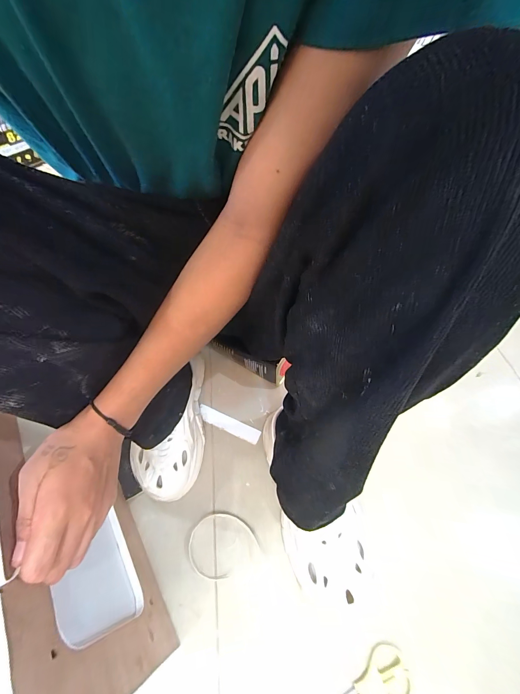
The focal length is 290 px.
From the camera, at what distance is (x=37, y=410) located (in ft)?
0.758

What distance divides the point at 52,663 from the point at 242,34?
40.2cm

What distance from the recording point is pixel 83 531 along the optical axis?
0.800 feet

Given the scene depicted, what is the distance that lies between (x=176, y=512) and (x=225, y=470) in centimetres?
9.3

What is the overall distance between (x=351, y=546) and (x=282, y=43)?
1.545 feet

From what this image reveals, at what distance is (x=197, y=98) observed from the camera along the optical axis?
0.537 ft

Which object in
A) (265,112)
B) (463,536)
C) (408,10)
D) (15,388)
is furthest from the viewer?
(463,536)

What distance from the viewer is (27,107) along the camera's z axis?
19.4 cm

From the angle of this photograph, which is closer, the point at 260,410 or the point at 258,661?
the point at 258,661

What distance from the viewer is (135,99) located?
0.173 metres

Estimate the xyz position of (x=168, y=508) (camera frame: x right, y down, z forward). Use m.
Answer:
(-0.140, 0.246, 0.440)

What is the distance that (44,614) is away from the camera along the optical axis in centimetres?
21.5

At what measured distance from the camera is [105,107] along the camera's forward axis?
0.181 m

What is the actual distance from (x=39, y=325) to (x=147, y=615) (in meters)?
0.349

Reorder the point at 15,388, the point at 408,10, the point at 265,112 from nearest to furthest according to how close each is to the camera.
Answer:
the point at 408,10 < the point at 265,112 < the point at 15,388

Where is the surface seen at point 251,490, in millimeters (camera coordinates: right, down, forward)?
(-13, 224, 451)

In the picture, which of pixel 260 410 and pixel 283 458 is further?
pixel 260 410

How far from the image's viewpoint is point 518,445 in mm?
476

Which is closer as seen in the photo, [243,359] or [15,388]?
[15,388]

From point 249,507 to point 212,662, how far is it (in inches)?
6.58

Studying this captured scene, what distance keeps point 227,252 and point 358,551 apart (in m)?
0.389

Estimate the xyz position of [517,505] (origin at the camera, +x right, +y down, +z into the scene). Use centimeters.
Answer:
(40.2, 24.7, 45.0)

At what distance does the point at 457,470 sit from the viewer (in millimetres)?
482
